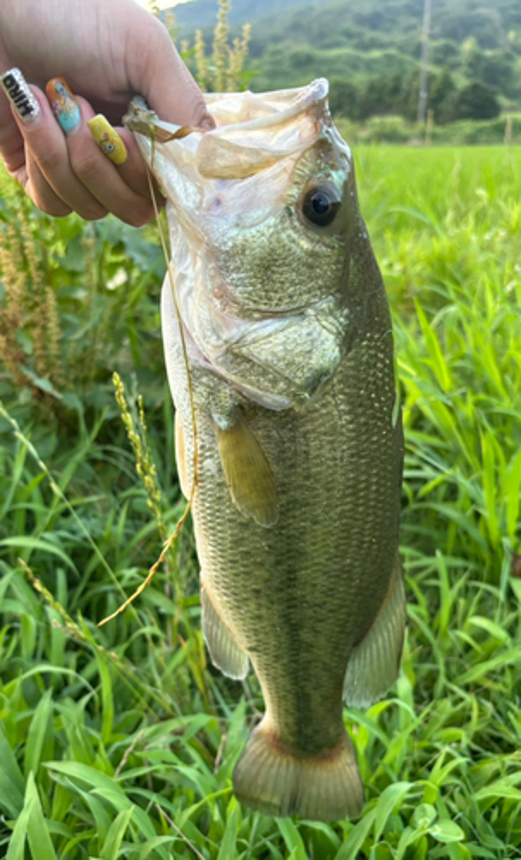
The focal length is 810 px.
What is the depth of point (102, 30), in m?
0.351
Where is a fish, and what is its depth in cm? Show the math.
Pixel: (286, 430)
Edges: (250, 95), (322, 817)
Apparent size = √((322 − 250)² + (817 − 95)²) = 726 px
True size ≈ 31.0 cm
Distance = focal length × true size / apparent size = 810 × 31.0 / 726 = 34.6 cm
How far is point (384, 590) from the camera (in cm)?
38.7
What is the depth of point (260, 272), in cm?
33.6
